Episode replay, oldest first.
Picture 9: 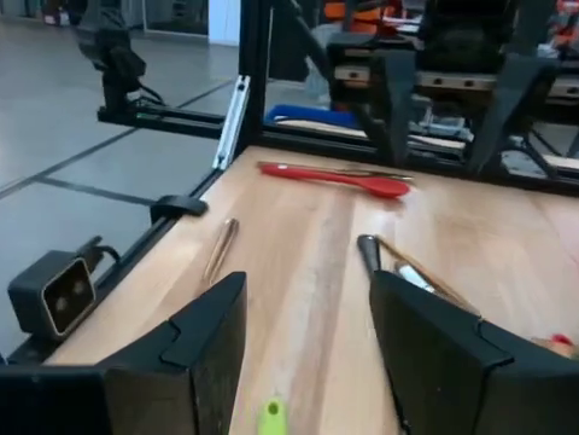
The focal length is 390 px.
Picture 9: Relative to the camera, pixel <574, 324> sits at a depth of 340 millimetres.
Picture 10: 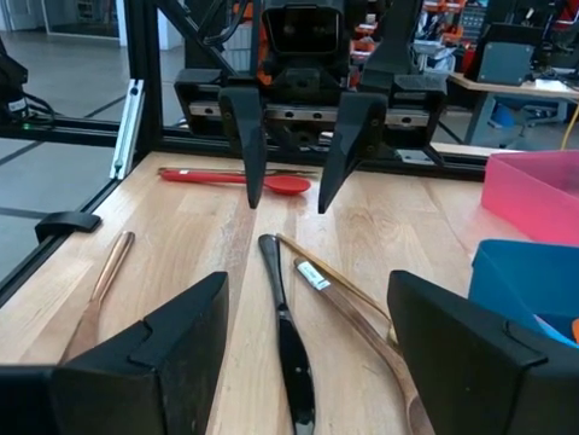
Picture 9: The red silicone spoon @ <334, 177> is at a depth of 535 millimetres.
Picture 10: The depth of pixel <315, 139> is 302 millimetres.
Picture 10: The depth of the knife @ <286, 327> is 306 millimetres.
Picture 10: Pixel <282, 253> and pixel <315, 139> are 139 millimetres apart.
